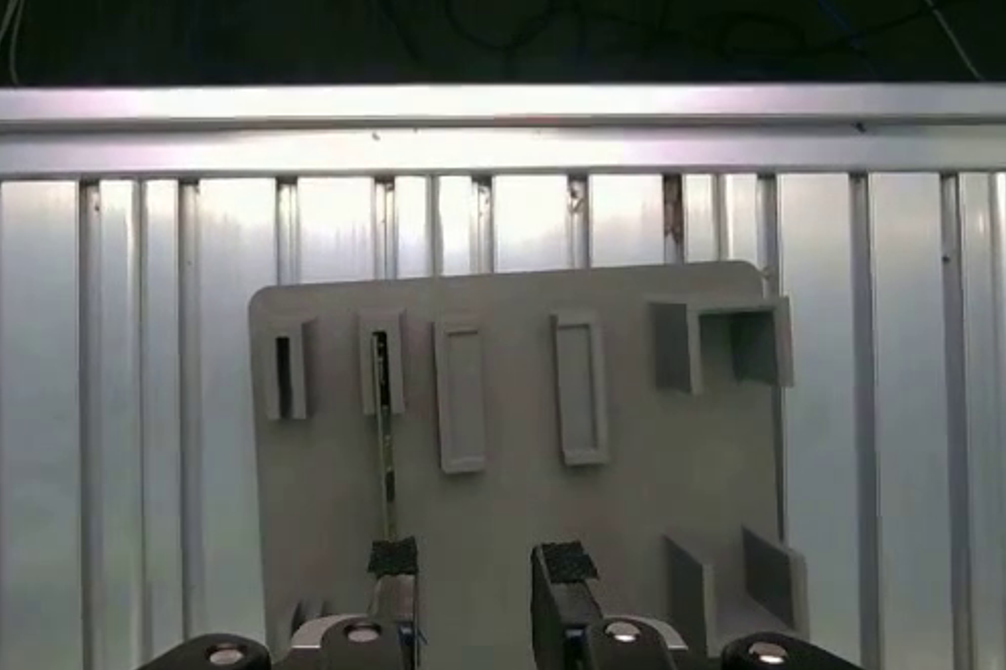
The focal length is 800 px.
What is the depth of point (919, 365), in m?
0.333
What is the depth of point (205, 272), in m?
0.324
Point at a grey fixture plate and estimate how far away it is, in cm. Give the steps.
Pixel: (646, 460)
Endpoints: (262, 522), (776, 493)
Apparent size = sqrt((776 - 262)^2 + (522 - 493)^2) = 515 px
Actual size: about 20.6 cm
Distance from the camera = focal length * actual size / apparent size = 800 * 20.6 / 515 = 32.0 cm
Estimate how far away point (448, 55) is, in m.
1.162
